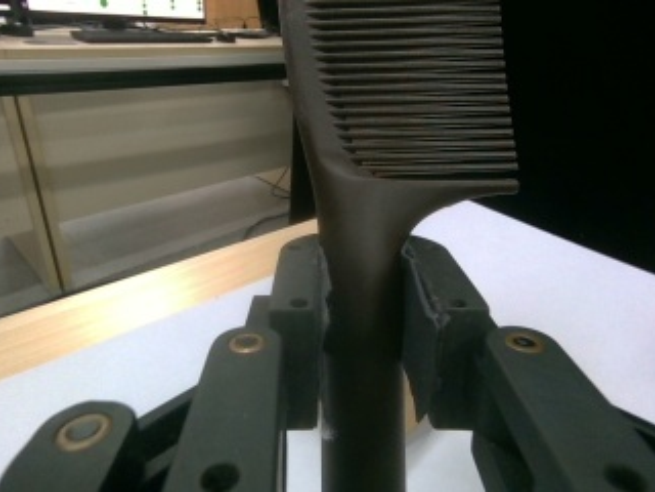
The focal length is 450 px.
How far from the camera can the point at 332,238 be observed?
0.090 meters

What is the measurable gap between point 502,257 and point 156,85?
829 millimetres

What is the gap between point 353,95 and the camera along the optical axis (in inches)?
3.50

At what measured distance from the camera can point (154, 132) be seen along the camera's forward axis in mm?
1401

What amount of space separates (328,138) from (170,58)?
1.100m

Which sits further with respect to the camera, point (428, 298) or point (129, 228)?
point (129, 228)

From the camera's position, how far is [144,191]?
1.466 meters

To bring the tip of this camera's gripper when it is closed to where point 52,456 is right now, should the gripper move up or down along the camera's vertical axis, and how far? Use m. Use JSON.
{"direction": "down", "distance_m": 0.017}

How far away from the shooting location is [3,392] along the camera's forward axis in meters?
0.276

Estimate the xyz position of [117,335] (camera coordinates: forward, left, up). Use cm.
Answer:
(33.1, 15.9, -6.7)

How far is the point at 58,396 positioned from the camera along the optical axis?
277 millimetres

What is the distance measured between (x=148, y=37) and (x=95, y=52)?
244mm

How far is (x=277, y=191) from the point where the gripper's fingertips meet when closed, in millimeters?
2099

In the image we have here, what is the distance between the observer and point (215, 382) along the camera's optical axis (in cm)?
6.0

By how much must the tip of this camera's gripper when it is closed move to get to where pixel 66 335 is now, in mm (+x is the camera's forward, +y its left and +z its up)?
(237, 217, -64)

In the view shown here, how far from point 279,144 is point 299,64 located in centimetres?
175.8

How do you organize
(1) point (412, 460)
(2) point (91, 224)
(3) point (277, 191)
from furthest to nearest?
(3) point (277, 191)
(2) point (91, 224)
(1) point (412, 460)

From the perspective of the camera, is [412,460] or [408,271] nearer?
[408,271]

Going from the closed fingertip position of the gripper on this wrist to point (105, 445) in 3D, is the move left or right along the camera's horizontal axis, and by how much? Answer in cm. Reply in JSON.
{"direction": "left", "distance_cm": 3.4}

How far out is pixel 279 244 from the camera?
1.668ft

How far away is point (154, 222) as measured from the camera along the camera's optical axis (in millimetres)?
1814

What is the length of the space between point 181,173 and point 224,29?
633 millimetres

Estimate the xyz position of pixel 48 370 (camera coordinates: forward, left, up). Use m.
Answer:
(0.296, 0.190, -0.084)

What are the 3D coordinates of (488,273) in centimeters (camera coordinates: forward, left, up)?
(46.1, -16.5, -2.9)

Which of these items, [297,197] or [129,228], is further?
[129,228]

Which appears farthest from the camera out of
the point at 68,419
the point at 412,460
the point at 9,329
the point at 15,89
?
the point at 15,89
